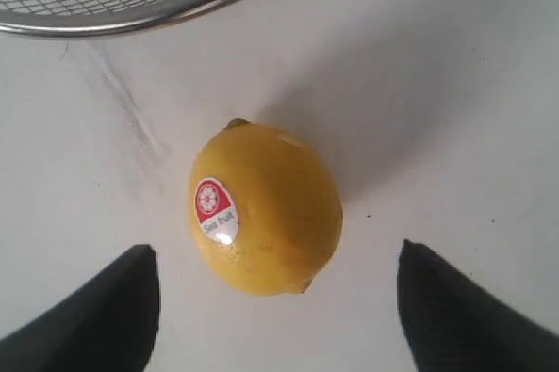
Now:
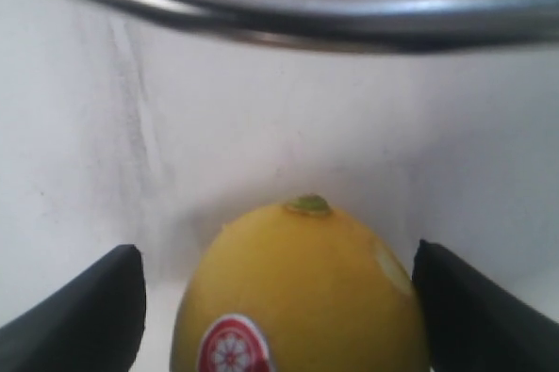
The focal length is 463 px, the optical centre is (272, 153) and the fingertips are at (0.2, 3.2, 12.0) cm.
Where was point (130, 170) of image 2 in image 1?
[143, 153]
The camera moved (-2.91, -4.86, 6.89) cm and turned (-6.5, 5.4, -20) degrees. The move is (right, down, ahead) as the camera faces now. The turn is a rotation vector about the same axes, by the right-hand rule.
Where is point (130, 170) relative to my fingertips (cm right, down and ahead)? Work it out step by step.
Same point in image 1: (143, 153)
Lens distortion: small
Corrected for the turn = (143, 153) rotated by (6.5, -5.4, 20) degrees = (111, 46)
Parallax in y = 46 - 170 = -124 px
Pixels from centre = 46 - 153 = -107 px
Depth = (focal length * move down - pixels from centre * move ahead) / parallax = (463 * (-4.86) - (-107) * 6.89) / (-124) = (-2250.18 - (-737.23)) / (-124) = -1512.95 / (-124) = 12.2 cm
Right of the camera = (x - centre x) * depth / focal length = (130 - 272) * 12.2 / 463 = -3.7 cm
Down from the camera = (y - centre y) * depth / focal length = (170 - 153) * 12.2 / 463 = 0.4 cm
Offset = (right, down, depth) - fingertips = (-3.7, 0.4, 12.2) - (0.2, 3.2, 12.0) = (-3.9, -2.8, 0.2) cm
If I closed now, would that point be between the fingertips? no
